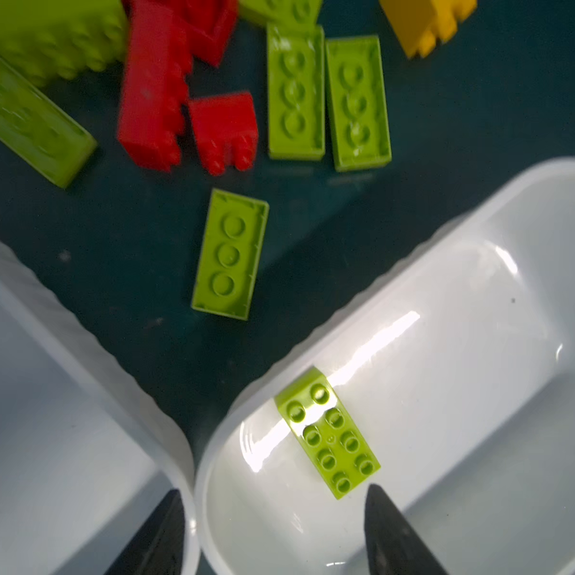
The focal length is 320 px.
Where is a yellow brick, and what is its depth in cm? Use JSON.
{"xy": [423, 20], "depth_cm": 18.0}
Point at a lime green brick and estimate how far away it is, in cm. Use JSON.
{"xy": [237, 214], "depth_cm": 18.2}
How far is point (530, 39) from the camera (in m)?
0.208
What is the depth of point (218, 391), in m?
0.197
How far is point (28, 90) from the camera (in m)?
0.165
